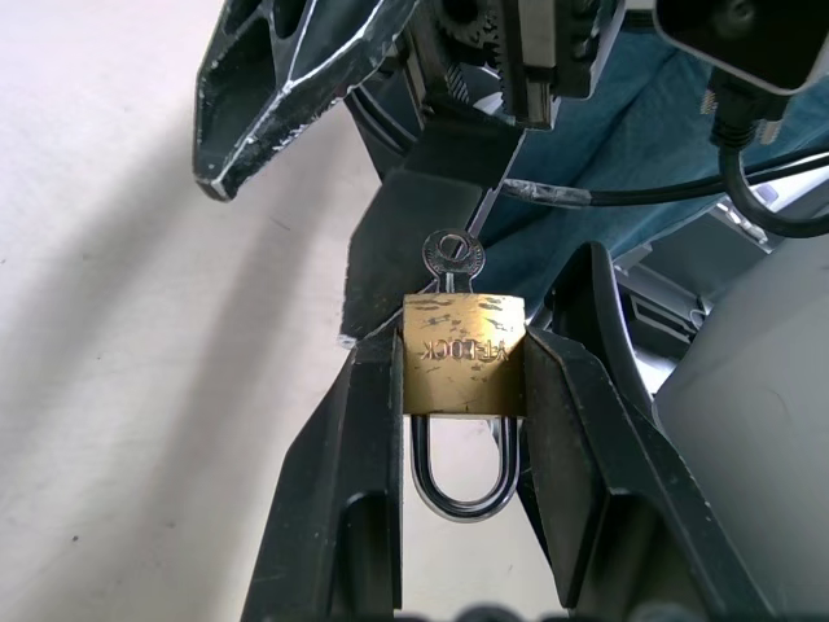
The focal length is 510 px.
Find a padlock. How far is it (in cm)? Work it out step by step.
Pixel: (461, 336)
Opposite edges: (464, 231), (464, 521)
Size in pixels = 521 - 231 = 290 px
Actual size ~ 5.9 cm
Distance = focal length * actual size / size in pixels = 510 * 5.9 / 290 = 10.4 cm
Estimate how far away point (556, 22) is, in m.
0.111
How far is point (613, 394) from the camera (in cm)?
7.2
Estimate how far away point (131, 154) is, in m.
0.227
